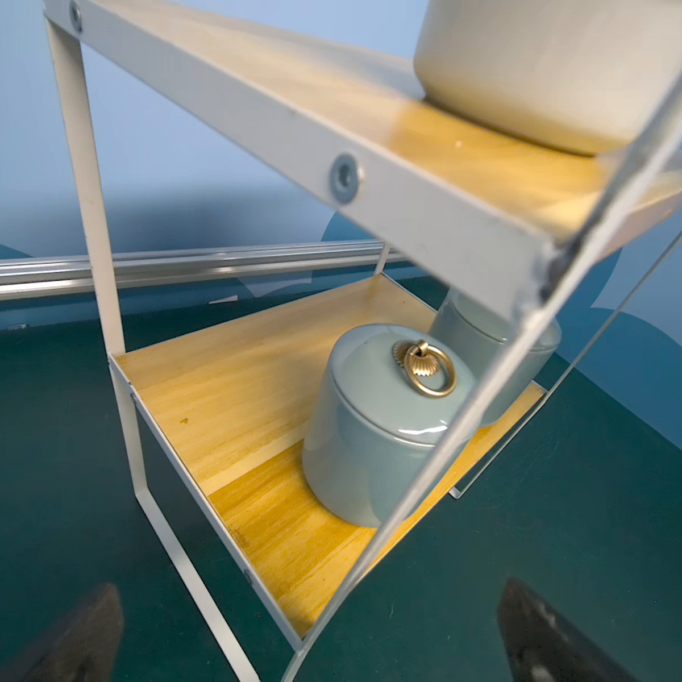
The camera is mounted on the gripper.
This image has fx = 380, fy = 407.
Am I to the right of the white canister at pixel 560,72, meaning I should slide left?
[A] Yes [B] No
B
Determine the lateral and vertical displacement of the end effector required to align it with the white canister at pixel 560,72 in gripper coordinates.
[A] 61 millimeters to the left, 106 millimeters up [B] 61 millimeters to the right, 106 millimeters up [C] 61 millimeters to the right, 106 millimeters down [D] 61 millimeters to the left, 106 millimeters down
B
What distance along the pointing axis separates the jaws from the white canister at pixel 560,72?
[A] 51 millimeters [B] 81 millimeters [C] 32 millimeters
A
